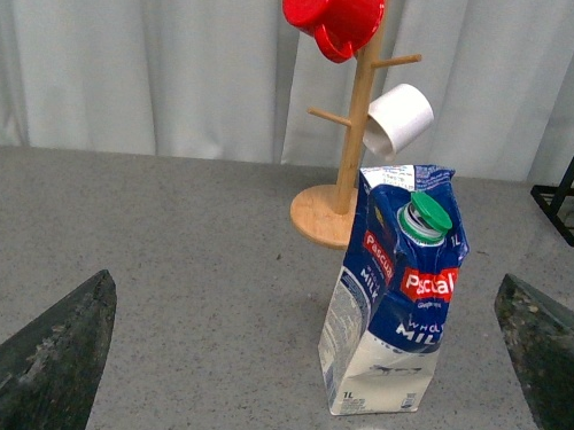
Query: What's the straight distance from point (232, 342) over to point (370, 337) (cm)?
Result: approximately 15.8 centimeters
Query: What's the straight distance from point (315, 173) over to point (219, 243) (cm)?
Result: approximately 22.1 centimeters
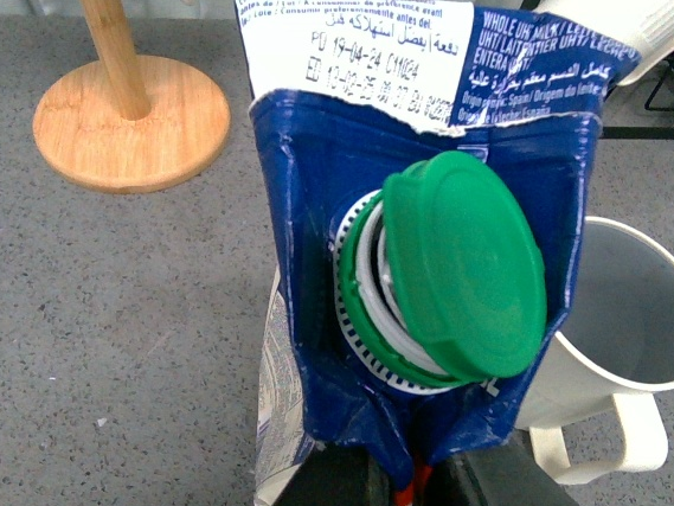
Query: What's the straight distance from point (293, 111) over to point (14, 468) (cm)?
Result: approximately 23.3 centimeters
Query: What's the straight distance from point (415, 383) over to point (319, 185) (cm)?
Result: approximately 3.3 centimeters
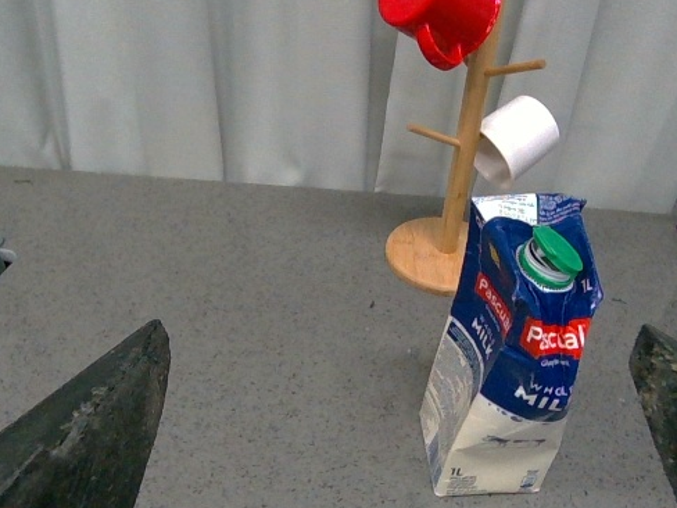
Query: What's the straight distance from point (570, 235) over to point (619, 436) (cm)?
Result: approximately 22.1 centimeters
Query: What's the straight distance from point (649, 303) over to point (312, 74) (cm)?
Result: approximately 43.6 centimeters
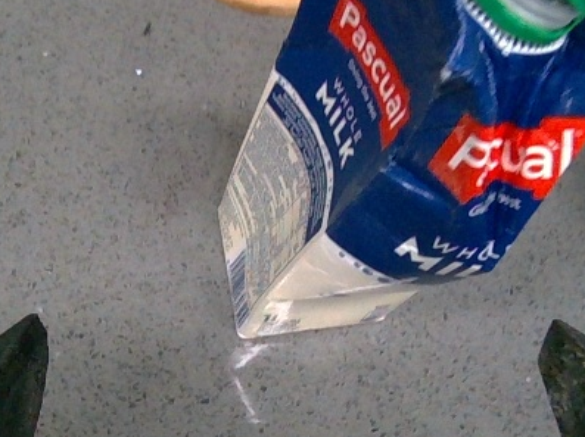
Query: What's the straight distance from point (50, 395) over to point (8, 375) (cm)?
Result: approximately 17.3 centimeters
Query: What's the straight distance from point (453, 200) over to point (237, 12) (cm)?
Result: approximately 27.4 centimeters
